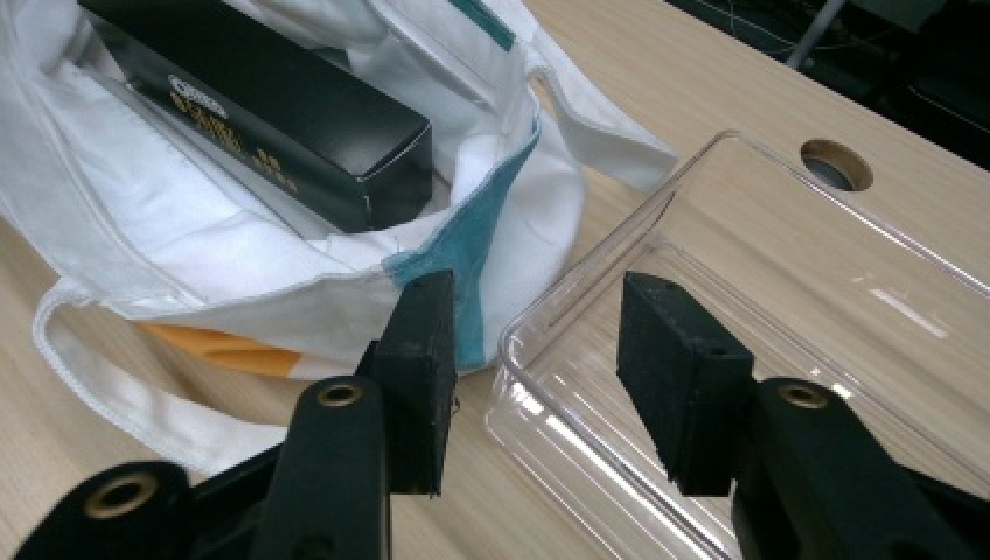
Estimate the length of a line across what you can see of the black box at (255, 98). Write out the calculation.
Actual size ~ 6.5 cm
Edge pixels: (223, 148), (291, 42)
Size in the image = sqrt((291 - 223)**2 + (148 - 42)**2) = 126 px
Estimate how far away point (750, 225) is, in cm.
30.0
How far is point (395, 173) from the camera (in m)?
0.226
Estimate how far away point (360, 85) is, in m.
0.237
